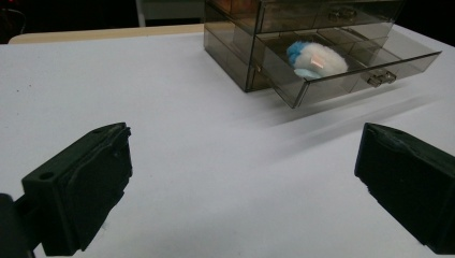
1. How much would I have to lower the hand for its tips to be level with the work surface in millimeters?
76
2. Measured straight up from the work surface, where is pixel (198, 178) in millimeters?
0
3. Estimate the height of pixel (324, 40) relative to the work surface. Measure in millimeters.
56
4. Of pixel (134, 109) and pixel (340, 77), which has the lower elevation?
pixel (134, 109)
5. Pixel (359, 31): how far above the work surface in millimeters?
59
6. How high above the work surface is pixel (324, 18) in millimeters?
82
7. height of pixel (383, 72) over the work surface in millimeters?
51
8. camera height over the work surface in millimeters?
155
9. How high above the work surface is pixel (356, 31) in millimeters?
62
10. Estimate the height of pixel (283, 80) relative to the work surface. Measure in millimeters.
45
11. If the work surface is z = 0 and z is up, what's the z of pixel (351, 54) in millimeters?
38
